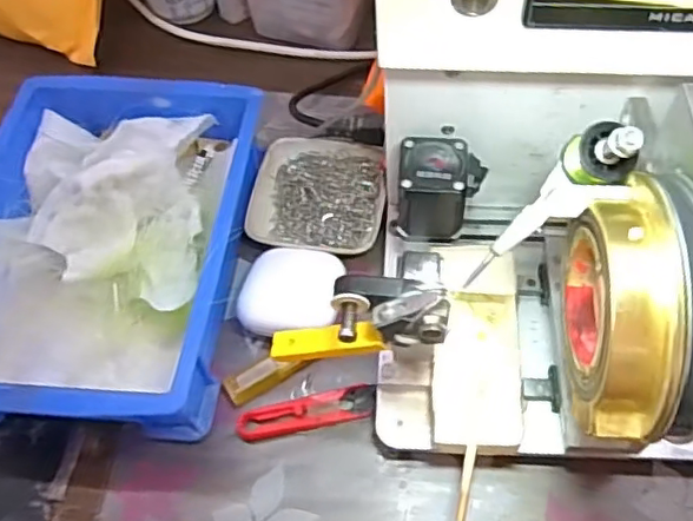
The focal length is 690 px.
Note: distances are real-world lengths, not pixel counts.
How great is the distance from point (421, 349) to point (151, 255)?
188 millimetres

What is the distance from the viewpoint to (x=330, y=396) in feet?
1.50

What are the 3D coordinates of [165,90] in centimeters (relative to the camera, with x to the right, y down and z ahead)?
(-13.6, -13.3, 52.8)

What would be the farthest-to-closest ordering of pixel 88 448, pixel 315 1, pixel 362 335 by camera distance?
pixel 315 1
pixel 88 448
pixel 362 335

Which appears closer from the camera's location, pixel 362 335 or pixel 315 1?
pixel 362 335

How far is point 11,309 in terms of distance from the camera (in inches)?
19.35

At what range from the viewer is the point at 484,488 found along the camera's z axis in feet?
1.40

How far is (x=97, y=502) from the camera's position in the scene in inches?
17.56

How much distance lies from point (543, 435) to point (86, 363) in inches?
11.65

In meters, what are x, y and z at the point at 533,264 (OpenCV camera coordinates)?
(0.127, 0.001, 0.453)

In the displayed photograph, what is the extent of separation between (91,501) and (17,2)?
0.44 m

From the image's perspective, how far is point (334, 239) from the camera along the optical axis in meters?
0.51

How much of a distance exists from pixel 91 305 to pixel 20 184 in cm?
11.7

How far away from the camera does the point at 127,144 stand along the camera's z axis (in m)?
0.52

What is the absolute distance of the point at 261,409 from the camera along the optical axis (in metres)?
0.46

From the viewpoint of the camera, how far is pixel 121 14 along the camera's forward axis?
0.64 meters

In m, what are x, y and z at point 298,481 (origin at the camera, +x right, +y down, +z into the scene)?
(-0.027, 0.134, 0.441)

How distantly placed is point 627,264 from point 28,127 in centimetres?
44.0

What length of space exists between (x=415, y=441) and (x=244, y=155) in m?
0.22

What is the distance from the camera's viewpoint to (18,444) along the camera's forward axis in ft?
1.51

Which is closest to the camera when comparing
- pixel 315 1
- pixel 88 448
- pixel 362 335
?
pixel 362 335
